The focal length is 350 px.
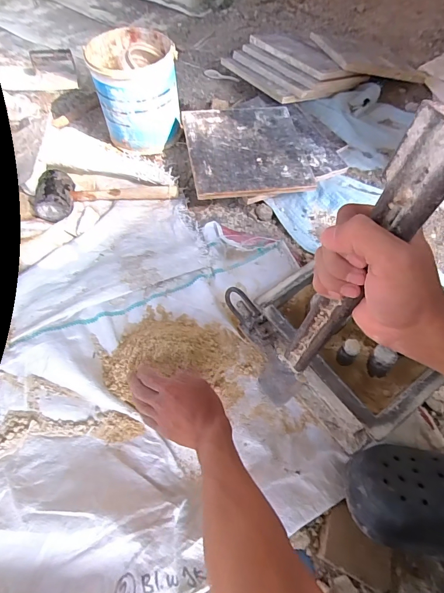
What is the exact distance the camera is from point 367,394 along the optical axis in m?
0.49

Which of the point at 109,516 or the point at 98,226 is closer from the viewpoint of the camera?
the point at 109,516

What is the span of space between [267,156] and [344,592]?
0.72 m

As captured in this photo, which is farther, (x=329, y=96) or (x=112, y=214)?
(x=329, y=96)

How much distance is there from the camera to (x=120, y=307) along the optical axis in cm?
63.5

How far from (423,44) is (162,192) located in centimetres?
98.9

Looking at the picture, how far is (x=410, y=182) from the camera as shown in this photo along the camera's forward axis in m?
0.20

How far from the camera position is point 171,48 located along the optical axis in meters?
0.70

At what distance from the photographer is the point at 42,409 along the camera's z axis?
54.6cm

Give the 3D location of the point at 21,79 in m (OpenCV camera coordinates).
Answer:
(-0.524, -0.565, 0.924)

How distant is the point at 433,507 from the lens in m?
0.41

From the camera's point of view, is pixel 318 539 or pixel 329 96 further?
pixel 329 96

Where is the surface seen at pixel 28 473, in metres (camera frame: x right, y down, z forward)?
(-0.268, 0.246, 0.491)

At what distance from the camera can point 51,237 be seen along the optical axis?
701 mm

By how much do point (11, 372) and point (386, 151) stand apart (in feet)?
2.98

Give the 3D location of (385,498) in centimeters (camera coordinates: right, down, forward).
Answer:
(19.4, 23.8, 41.8)

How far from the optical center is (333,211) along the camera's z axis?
741mm

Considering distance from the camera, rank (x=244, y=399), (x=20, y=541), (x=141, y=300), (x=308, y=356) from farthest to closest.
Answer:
(x=141, y=300)
(x=244, y=399)
(x=20, y=541)
(x=308, y=356)

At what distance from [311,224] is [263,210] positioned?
0.10 meters

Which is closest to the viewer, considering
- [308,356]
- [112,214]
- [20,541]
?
[308,356]

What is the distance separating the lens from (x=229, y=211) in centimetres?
76.6

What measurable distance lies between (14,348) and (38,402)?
10.4 cm

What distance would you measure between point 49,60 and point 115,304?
0.76 metres
